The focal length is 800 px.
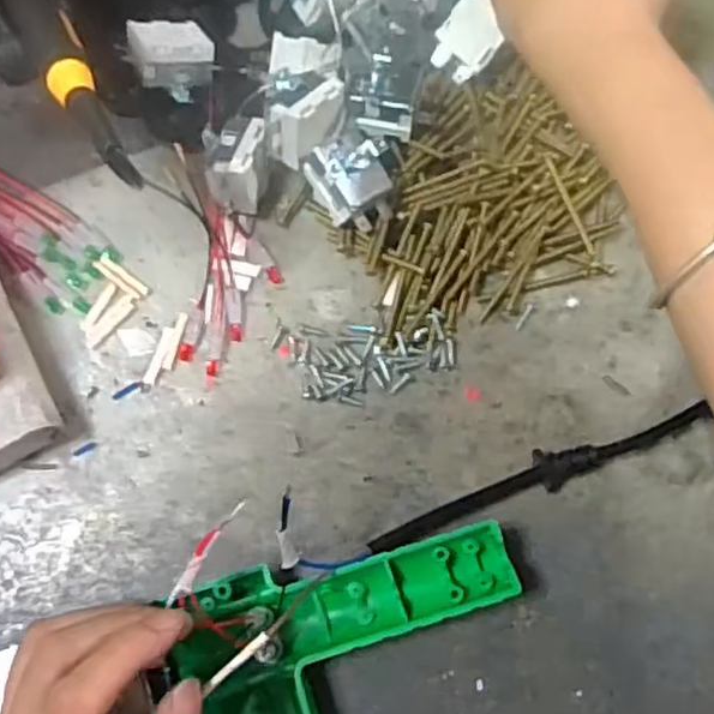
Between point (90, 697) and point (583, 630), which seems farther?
point (583, 630)

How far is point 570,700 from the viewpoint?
348 mm

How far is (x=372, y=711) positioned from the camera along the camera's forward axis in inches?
13.80

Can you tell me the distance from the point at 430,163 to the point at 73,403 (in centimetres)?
21.7

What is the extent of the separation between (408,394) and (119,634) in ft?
0.605

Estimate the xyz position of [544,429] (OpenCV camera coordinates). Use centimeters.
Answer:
(9.0, 3.5, 38.6)

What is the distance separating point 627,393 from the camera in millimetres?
395

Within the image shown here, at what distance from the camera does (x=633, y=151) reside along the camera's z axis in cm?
32.2

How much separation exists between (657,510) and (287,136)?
0.247m

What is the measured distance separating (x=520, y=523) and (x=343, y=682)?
10.9cm

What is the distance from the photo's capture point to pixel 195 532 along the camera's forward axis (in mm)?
374

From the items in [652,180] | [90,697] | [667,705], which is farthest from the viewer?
[667,705]

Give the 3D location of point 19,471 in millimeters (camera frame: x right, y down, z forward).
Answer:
(-166, 56, 382)

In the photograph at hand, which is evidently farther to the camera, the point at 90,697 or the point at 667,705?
the point at 667,705

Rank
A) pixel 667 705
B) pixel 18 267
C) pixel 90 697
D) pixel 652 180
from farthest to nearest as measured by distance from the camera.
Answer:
pixel 18 267 → pixel 667 705 → pixel 652 180 → pixel 90 697

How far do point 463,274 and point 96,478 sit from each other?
0.207 m

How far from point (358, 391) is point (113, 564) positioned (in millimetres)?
143

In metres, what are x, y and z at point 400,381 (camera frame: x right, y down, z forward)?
(0.021, 0.012, 0.392)

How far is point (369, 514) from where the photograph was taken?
376 mm

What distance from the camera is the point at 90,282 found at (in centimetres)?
40.4

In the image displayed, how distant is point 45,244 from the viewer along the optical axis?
1.333 ft

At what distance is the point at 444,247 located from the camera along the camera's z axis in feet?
1.322

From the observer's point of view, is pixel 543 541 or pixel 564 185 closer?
pixel 543 541
